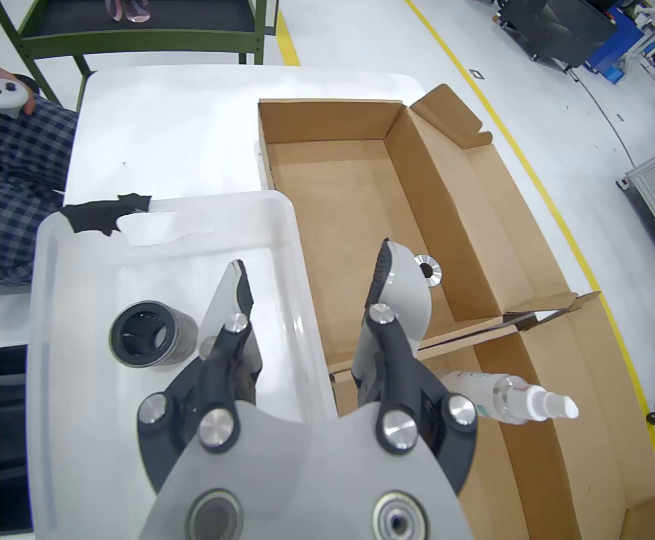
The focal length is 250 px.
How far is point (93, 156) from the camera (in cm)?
30.8
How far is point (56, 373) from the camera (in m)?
0.170
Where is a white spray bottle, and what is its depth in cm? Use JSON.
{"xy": [506, 396], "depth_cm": 18.7}
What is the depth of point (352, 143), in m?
0.384
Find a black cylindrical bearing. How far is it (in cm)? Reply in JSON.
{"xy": [153, 334], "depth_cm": 22.7}
